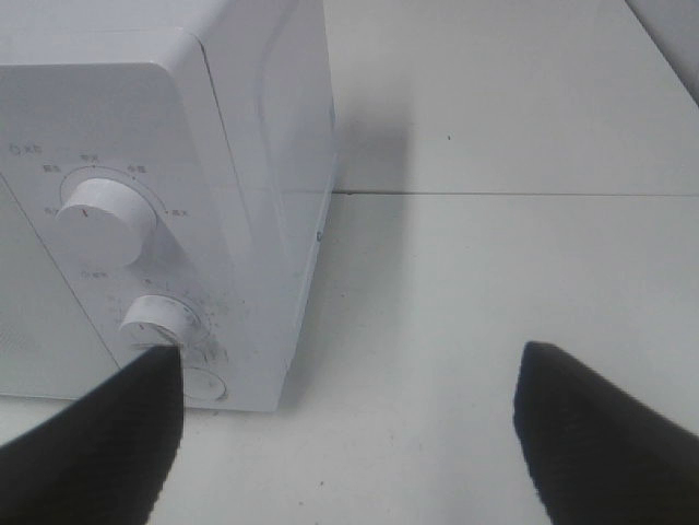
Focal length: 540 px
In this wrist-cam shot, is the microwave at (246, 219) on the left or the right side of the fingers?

left

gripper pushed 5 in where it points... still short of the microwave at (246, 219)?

yes

